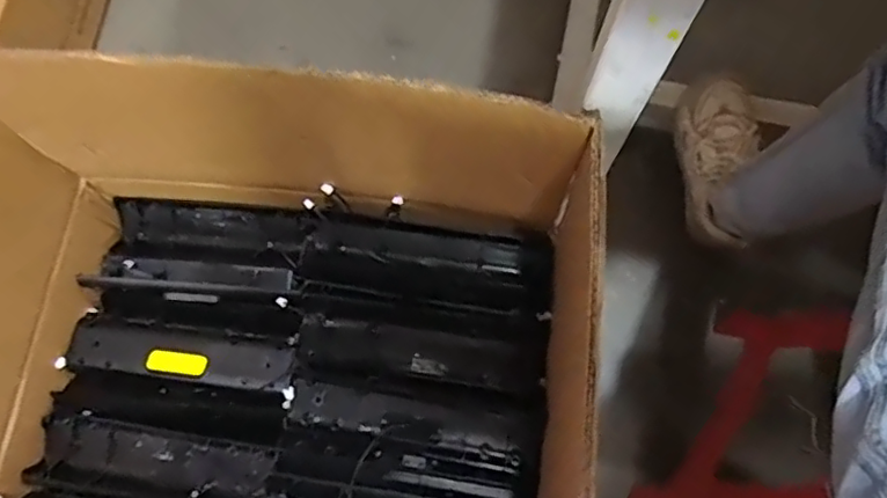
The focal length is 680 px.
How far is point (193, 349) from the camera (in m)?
0.73
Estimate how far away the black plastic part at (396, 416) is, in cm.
67.8
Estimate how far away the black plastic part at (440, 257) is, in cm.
73.6
